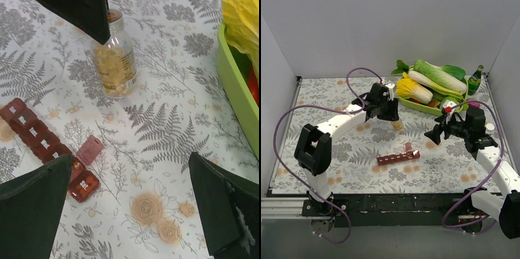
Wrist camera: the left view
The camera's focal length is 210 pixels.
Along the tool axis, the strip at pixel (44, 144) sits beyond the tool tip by 10.3 cm.
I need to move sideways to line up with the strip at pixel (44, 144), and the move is 12.7 cm to the left.
